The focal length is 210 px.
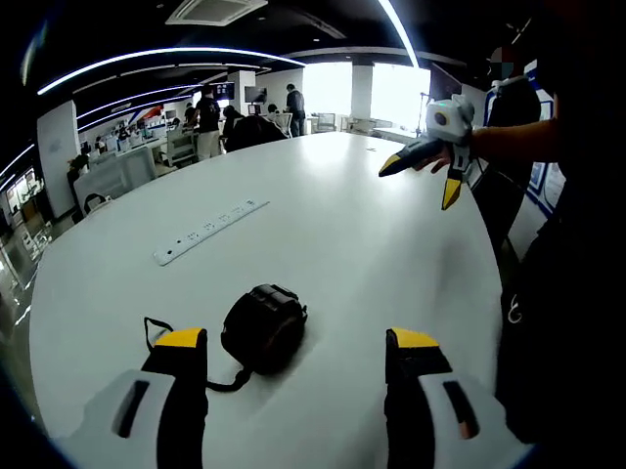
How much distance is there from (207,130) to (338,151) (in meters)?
2.15

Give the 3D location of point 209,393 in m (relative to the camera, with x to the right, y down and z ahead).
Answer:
(-0.101, 0.168, 0.152)

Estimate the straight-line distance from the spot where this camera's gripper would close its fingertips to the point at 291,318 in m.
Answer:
0.07

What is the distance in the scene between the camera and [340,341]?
217 millimetres

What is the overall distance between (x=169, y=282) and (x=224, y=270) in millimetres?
98

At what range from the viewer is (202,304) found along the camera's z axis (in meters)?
0.25

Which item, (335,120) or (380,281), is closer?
(380,281)

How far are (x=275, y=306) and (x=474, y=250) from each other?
0.46 meters

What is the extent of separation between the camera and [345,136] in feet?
5.25

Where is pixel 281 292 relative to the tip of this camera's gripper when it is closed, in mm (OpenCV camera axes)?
(-26, -5, 69)

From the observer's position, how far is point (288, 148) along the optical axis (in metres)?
1.06

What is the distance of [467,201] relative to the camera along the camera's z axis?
593mm

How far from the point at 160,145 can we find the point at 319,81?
4.78 meters

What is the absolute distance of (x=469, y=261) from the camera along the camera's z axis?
0.33 m

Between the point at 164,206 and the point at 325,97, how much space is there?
589.4 centimetres

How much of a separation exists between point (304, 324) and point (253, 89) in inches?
170.46

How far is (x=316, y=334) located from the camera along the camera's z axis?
22.5cm

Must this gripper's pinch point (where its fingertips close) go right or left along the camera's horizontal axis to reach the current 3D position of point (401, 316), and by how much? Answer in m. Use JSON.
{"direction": "right", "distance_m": 0.127}

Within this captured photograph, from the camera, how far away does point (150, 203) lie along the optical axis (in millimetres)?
510

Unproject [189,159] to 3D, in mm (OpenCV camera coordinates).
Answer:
(-1657, -1081, 2461)

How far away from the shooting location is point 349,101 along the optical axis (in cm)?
464.8

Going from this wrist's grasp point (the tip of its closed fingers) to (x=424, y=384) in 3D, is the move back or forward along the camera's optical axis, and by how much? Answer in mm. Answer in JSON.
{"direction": "back", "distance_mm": 64}

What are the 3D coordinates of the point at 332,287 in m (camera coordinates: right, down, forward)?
(0.038, 0.075, 0.286)

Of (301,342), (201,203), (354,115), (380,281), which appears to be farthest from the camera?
(354,115)

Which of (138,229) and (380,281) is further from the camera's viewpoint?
(138,229)

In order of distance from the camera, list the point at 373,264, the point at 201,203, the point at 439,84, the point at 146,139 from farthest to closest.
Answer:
the point at 146,139 → the point at 439,84 → the point at 201,203 → the point at 373,264

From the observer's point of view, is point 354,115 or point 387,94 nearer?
point 387,94
